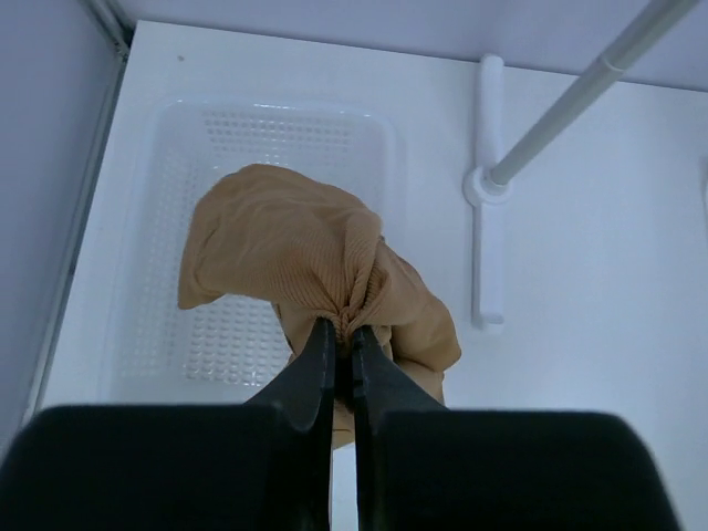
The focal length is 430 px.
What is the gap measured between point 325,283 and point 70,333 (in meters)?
0.49

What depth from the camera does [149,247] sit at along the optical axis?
452 mm

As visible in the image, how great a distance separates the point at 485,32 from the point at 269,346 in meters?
0.48

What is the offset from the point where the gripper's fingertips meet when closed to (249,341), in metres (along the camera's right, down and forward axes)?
(-0.122, 0.065, 0.356)

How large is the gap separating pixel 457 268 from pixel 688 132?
0.39 meters

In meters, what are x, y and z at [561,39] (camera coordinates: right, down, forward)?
(0.263, -0.295, 0.545)

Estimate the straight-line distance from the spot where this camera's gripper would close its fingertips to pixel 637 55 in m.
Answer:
0.30

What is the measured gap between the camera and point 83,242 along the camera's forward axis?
0.52 m

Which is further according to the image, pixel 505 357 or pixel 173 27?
pixel 173 27

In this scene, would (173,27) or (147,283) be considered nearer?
(147,283)

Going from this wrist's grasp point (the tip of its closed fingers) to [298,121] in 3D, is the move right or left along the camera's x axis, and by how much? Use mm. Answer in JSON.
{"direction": "left", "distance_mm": 61}

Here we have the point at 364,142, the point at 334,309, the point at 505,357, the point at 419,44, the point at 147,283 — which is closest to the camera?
the point at 334,309

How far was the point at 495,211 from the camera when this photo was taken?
53.5 cm

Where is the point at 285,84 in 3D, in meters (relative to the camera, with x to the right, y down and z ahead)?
(-0.094, -0.249, 0.578)

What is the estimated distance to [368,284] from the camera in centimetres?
14.2

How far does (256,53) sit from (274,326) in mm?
373

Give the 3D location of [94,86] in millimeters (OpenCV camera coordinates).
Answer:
(-353, -247, 576)

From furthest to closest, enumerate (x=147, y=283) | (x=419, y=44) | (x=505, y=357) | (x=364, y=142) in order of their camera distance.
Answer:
(x=419, y=44) > (x=505, y=357) > (x=364, y=142) > (x=147, y=283)

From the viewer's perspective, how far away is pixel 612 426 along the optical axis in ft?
0.11

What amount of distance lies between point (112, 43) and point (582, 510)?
745 millimetres

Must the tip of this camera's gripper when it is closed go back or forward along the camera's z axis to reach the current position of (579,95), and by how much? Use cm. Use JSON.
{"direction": "forward", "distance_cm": 19.9}

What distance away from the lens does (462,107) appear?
584 mm

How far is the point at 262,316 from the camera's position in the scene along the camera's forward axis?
0.51m

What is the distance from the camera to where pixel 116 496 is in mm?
30

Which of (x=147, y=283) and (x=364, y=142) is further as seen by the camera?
(x=364, y=142)

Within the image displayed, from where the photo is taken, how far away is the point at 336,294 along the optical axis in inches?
5.56
